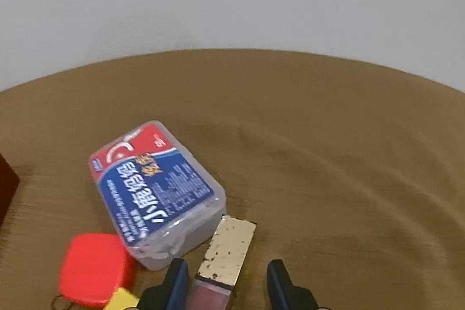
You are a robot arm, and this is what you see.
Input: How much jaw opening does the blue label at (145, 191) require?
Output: 5.0 centimeters
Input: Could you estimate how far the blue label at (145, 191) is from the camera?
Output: 12.9 centimeters
